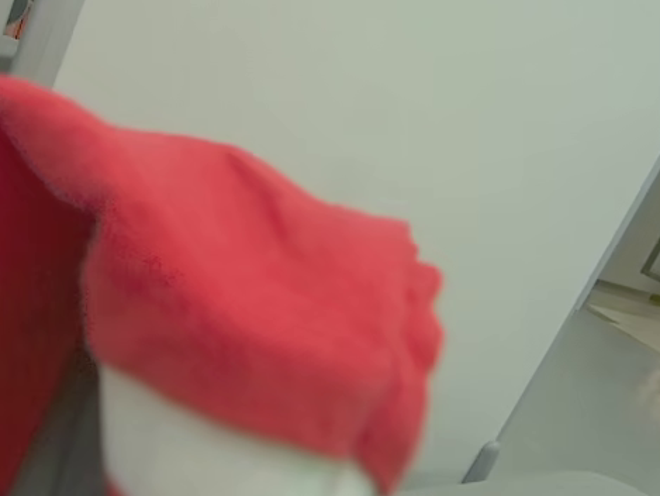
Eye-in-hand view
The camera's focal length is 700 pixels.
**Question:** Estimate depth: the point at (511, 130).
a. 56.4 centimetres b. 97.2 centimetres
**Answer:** b. 97.2 centimetres

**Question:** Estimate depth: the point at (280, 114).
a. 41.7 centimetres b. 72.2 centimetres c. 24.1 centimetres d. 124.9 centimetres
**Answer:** b. 72.2 centimetres

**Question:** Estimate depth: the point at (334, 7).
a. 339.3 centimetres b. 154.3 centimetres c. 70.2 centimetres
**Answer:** c. 70.2 centimetres

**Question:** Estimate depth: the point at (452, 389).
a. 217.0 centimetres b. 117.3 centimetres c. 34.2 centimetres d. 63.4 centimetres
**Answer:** b. 117.3 centimetres

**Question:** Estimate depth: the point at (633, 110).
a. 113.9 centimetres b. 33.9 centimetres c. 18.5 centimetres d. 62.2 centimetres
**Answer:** a. 113.9 centimetres

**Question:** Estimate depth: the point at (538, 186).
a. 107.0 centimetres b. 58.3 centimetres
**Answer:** a. 107.0 centimetres

